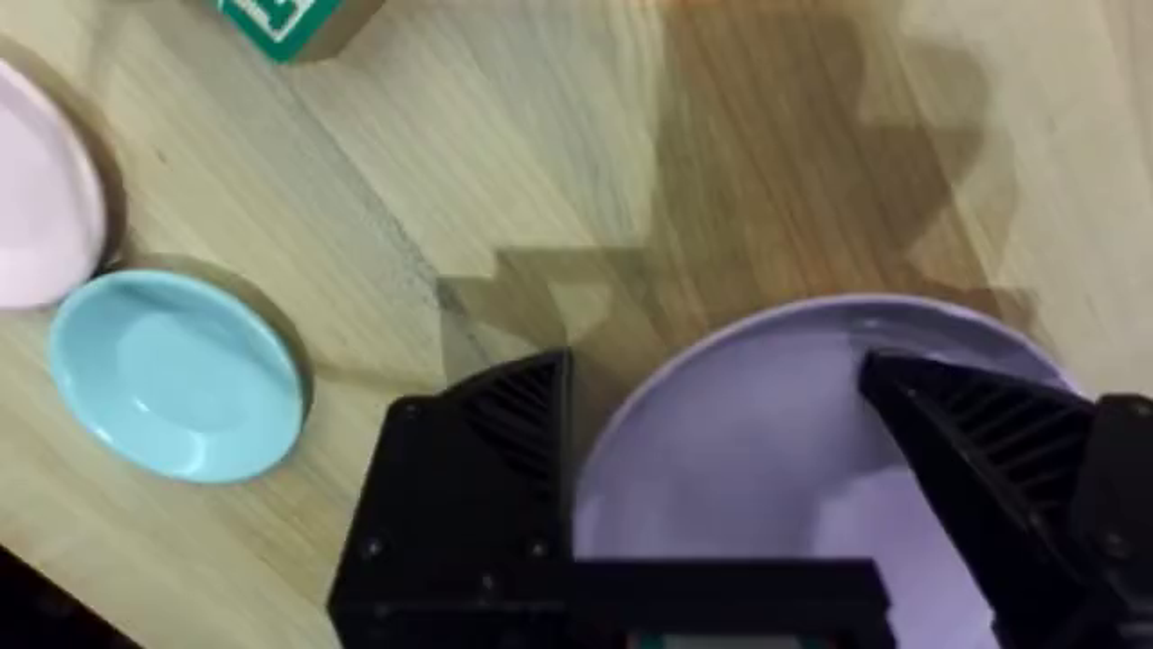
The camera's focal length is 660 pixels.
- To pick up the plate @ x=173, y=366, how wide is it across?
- The plate @ x=173, y=366 is roughly 8.3 centimeters across.
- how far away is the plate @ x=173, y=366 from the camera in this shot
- The range from the camera to the plate @ x=173, y=366 is 21.7 centimeters.
